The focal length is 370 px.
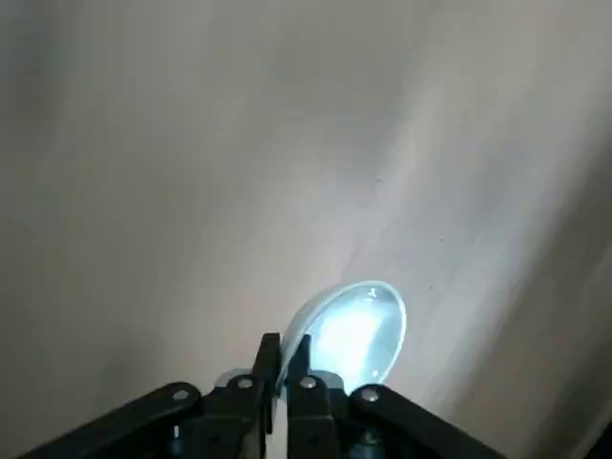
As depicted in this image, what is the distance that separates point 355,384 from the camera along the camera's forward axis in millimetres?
180

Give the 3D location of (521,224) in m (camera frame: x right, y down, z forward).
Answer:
(0.274, -0.014, 0.472)

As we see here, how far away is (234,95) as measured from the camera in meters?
0.260

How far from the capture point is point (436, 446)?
82 mm

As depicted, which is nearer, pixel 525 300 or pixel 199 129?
pixel 199 129

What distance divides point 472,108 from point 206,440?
37.8cm

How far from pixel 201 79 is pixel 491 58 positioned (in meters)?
0.274

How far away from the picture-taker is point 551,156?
1.466 ft

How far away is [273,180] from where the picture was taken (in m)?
0.298

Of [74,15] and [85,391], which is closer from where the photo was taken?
[74,15]

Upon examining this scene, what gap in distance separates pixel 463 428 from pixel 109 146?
0.672 meters

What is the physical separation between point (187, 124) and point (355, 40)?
143 mm

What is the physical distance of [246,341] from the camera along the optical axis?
13.70 inches

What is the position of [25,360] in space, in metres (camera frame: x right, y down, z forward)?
(-0.204, 0.091, 0.266)

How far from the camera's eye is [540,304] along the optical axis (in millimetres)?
575

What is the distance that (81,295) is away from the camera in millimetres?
266

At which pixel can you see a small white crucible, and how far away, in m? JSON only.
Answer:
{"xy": [351, 331], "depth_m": 0.175}

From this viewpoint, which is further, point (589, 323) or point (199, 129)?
point (589, 323)
